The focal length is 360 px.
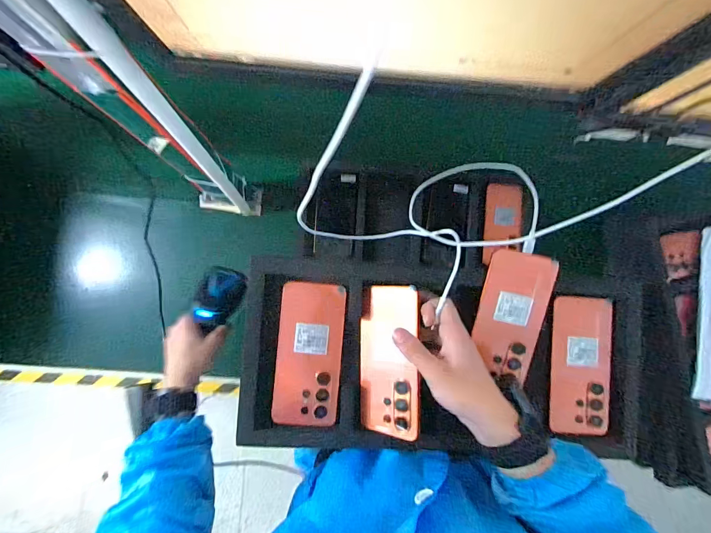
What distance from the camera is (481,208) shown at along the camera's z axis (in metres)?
0.743

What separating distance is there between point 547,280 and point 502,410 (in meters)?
0.172

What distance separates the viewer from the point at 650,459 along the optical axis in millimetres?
630

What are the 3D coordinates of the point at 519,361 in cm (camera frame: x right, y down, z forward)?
(19.7, 11.5, 42.9)

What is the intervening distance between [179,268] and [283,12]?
640 millimetres

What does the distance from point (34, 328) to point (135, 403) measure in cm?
64.7

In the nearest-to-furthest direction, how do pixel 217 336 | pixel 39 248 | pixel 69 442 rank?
1. pixel 217 336
2. pixel 39 248
3. pixel 69 442

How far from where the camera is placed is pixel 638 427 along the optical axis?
64.0 cm

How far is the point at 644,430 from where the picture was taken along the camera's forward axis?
2.075 feet

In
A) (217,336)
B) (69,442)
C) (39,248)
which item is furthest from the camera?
(69,442)

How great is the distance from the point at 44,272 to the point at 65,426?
922mm

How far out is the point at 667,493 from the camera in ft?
2.021

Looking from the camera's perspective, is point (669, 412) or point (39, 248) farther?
point (39, 248)

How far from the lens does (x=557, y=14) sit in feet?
0.779

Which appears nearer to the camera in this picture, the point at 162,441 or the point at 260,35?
the point at 260,35

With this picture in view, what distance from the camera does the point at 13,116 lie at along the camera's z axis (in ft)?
2.346

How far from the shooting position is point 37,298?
2.821ft

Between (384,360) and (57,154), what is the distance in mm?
884

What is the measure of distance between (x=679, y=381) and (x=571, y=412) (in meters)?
0.298

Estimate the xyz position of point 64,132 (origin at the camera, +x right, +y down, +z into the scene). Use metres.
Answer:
(-0.654, -0.301, 0.803)

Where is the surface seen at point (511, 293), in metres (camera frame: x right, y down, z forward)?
(0.186, 0.032, 0.425)

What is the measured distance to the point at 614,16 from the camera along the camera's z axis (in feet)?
0.709
